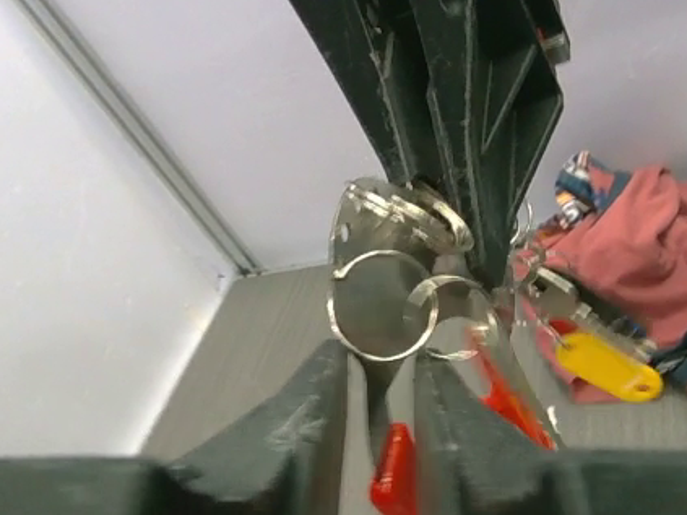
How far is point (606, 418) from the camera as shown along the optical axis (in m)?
0.55

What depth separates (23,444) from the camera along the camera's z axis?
757 mm

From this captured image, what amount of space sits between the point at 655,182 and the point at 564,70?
162 mm

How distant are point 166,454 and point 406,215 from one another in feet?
0.26

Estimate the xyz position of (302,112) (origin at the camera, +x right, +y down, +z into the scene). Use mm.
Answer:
(-52, -189, 851)

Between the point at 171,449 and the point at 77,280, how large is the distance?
2.735 feet

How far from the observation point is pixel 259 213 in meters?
1.01

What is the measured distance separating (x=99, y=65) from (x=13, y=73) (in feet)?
0.37

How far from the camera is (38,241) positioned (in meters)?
0.82

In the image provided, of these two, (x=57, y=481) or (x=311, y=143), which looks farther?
(x=311, y=143)

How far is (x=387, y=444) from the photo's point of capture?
0.14 meters

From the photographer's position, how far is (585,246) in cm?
62.0

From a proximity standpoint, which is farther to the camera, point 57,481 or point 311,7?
point 311,7

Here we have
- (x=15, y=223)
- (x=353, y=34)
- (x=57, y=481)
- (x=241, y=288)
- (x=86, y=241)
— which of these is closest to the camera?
(x=57, y=481)

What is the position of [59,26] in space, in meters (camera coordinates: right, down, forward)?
(-0.370, -0.300, 0.864)

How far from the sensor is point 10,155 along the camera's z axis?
806 mm

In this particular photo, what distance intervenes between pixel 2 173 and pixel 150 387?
0.34m

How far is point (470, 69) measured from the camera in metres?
0.17

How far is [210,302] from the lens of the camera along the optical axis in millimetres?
1033

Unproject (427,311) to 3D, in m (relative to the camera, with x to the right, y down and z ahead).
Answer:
(0.019, 0.012, 0.138)

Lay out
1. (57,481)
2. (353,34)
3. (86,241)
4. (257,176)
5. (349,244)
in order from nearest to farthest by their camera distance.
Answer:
(57,481) < (349,244) < (353,34) < (86,241) < (257,176)

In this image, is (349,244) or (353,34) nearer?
(349,244)

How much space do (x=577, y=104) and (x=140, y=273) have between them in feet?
2.08
